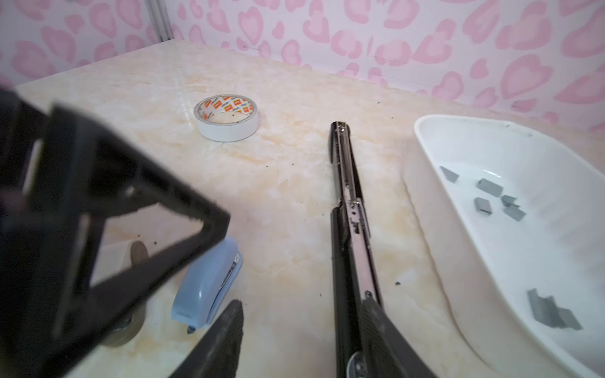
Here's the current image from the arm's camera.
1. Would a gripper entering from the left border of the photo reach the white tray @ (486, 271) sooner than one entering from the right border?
No.
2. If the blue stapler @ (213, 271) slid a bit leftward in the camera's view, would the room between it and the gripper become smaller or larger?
Larger.
